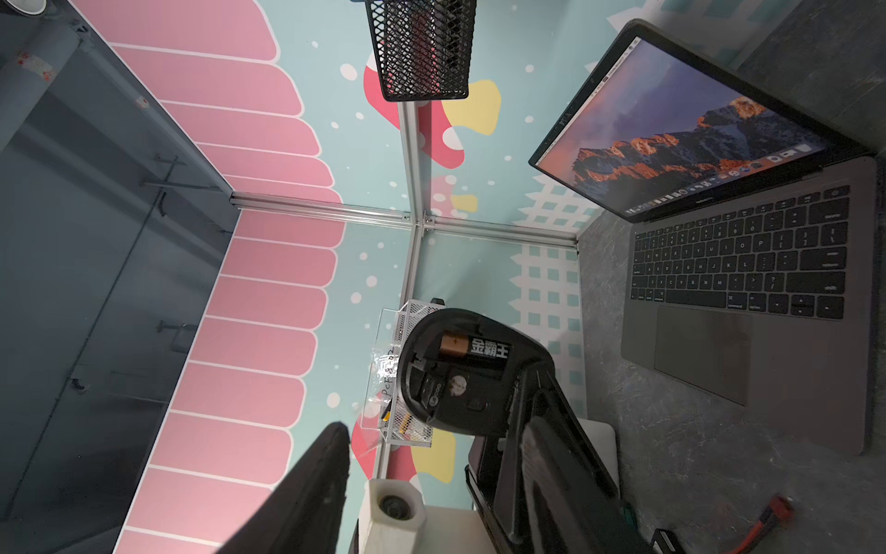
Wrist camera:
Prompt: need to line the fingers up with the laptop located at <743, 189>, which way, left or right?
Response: right

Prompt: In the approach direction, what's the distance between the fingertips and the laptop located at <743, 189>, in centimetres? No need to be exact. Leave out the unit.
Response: 28

